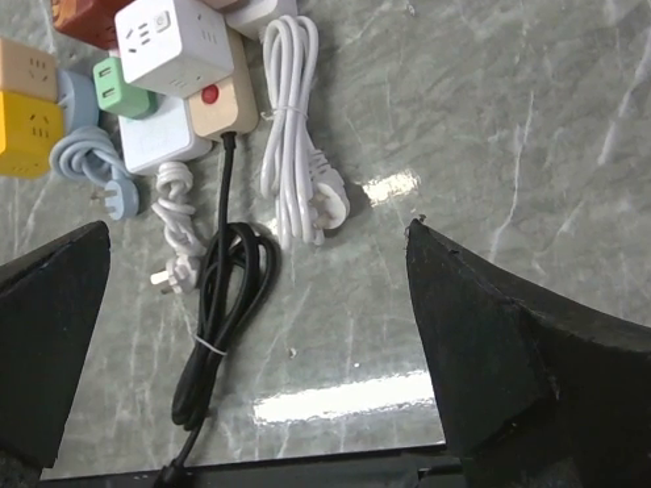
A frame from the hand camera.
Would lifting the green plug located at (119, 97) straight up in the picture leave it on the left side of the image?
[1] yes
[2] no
1
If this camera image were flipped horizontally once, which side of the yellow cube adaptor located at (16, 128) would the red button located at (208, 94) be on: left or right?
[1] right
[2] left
2
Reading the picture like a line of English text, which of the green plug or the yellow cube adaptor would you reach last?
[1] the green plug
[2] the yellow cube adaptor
1
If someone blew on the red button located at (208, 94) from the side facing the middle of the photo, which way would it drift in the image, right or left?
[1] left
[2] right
1
